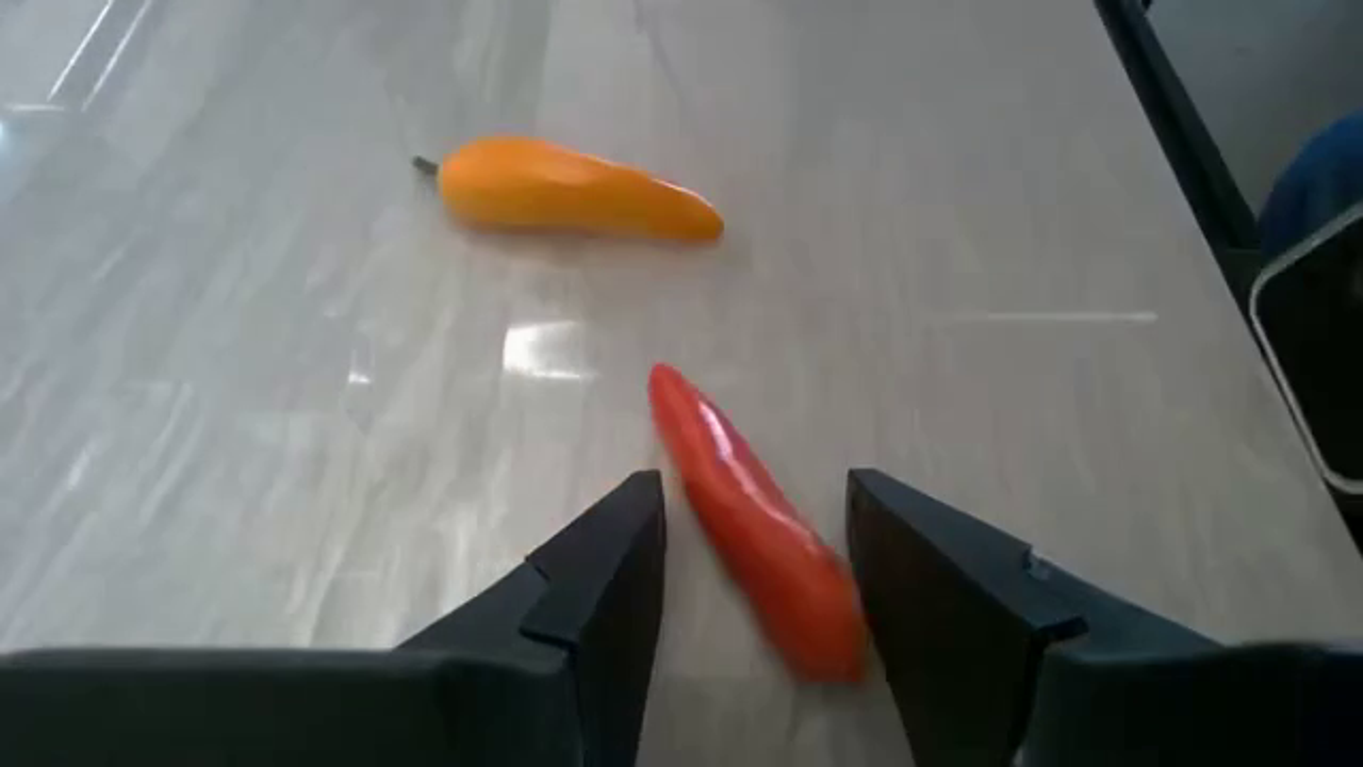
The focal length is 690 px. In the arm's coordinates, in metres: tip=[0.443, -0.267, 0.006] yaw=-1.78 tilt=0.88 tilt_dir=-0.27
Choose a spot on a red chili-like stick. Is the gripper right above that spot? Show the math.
Red chili-like stick: at (793, 576)
Spot straight below the gripper: (751, 510)
Offset right in the picture ≈ 0.004 m
Offset up in the picture ≈ -0.013 m
Picture right, in the arm's axes = (cos(yaw), sin(yaw)) = (cos(-1.78), sin(-1.78)) = (-0.208, -0.978)
Picture up, in the arm's axes = (-sin(yaw), cos(yaw)) = (0.978, -0.208)
Move = offset right · picture right + offset up · picture up = 0.004 · (-0.208, -0.978) + (-0.013) · (0.978, -0.208) = (-0.014, -0.001) m
Goal = tip + move = (0.443, -0.267) + (-0.014, -0.001) = (0.429, -0.268) m
Distance to move = √((-0.014)² + (-0.001)²) = 0.014 m
Lined up (within 0.02 m)? 0.014 < 0.02, so yes
